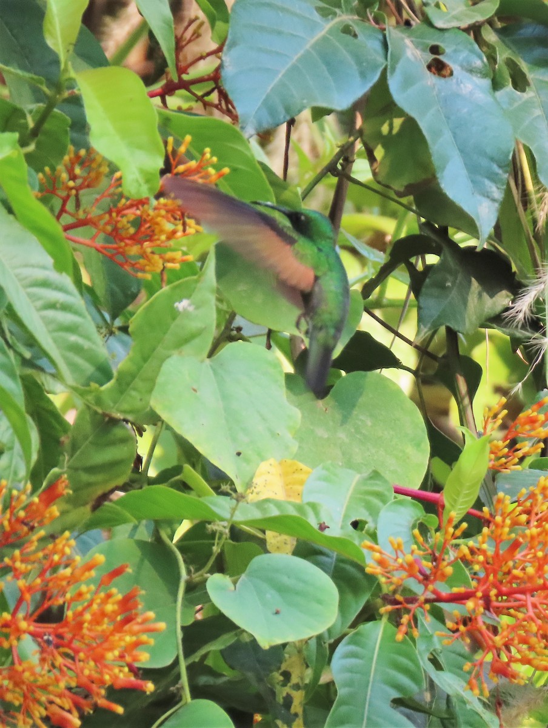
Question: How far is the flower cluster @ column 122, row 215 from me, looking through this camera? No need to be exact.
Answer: 356 mm

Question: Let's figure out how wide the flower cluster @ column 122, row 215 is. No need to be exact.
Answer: 52 mm

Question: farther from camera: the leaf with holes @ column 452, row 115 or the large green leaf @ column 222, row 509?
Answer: The leaf with holes

